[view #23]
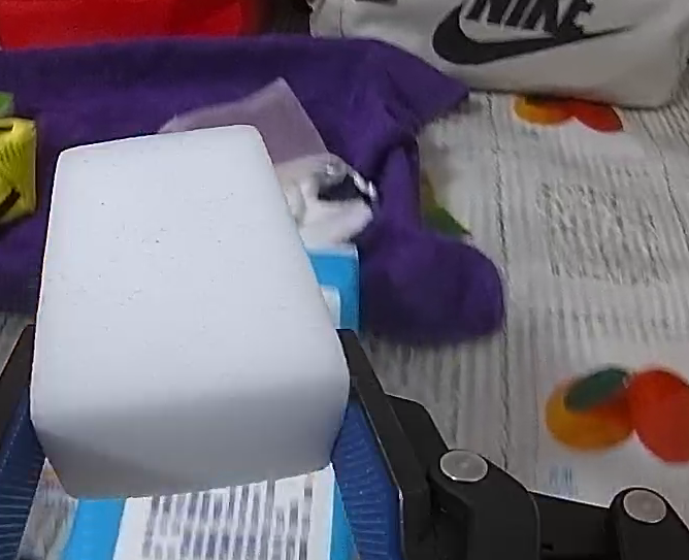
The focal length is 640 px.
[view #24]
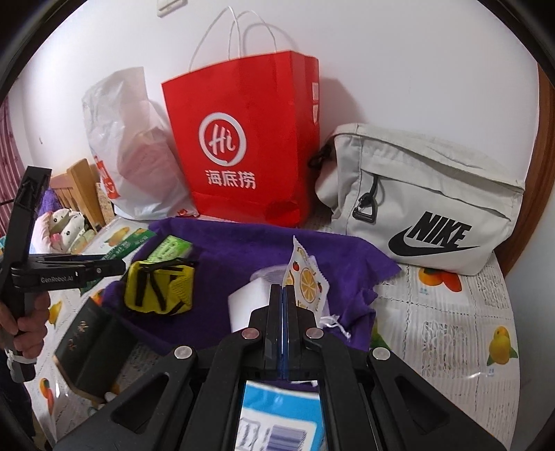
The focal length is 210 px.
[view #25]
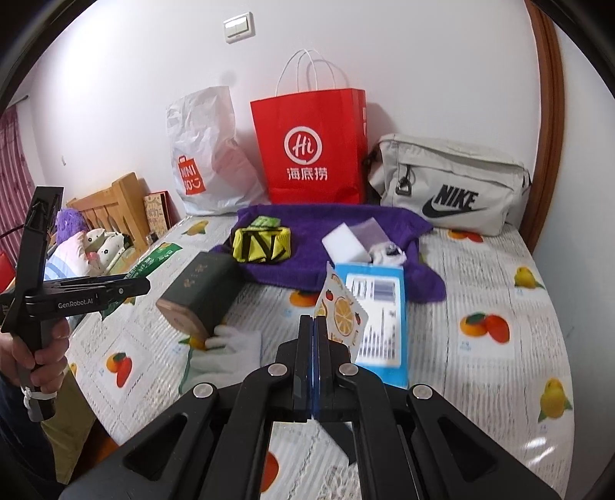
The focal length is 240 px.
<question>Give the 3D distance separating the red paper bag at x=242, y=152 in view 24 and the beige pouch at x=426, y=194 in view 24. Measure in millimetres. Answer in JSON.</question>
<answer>{"answer_mm": 255}</answer>
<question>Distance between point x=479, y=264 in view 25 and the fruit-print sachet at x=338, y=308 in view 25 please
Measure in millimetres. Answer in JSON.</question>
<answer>{"answer_mm": 355}</answer>
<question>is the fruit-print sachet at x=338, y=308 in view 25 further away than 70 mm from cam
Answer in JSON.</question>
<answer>{"answer": true}</answer>
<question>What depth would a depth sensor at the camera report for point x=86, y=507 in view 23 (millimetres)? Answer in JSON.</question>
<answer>{"answer_mm": 183}</answer>
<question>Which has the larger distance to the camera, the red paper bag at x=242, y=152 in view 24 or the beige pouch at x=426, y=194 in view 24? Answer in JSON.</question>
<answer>{"answer": "red paper bag"}</answer>
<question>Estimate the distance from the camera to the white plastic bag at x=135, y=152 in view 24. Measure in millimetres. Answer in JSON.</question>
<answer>{"answer_mm": 303}</answer>
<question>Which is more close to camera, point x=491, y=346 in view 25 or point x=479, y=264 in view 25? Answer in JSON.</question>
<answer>{"answer": "point x=491, y=346 in view 25"}</answer>
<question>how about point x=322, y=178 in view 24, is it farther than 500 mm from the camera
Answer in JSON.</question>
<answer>{"answer": false}</answer>
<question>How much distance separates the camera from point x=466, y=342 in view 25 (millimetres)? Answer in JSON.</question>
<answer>{"answer_mm": 246}</answer>
